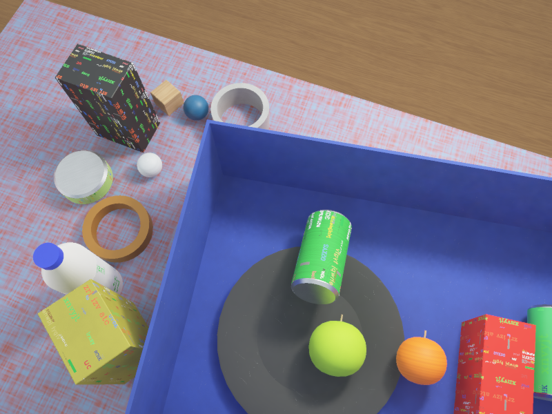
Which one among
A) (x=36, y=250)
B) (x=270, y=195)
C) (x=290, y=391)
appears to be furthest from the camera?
(x=270, y=195)

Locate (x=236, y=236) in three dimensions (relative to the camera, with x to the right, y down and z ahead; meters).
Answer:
(-0.063, 0.046, 0.745)

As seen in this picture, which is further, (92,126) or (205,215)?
(92,126)

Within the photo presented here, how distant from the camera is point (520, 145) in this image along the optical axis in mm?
1658

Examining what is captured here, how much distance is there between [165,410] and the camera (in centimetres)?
65.8

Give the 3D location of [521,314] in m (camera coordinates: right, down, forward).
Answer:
(0.364, 0.159, 0.702)

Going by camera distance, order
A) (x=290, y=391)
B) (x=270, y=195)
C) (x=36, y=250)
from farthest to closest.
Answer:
(x=270, y=195) → (x=290, y=391) → (x=36, y=250)

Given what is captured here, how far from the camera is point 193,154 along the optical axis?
2.622ft

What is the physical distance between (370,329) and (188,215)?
1.023 ft

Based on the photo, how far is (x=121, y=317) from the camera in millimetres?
573

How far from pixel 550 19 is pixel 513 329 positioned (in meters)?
1.71

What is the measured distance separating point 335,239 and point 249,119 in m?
0.29

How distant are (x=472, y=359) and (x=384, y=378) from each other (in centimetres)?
12.0

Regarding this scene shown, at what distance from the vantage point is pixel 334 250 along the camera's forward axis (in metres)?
0.64

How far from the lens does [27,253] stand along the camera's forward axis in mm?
740

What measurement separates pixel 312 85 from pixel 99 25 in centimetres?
42.2

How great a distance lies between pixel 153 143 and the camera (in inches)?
31.74

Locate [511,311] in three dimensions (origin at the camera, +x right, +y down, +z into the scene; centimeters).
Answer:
(35.1, 15.6, 70.3)

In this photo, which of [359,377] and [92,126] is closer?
[359,377]

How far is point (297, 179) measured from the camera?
74.0 centimetres

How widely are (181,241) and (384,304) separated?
311mm

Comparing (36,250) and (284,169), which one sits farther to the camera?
(284,169)

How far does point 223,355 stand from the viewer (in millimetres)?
666
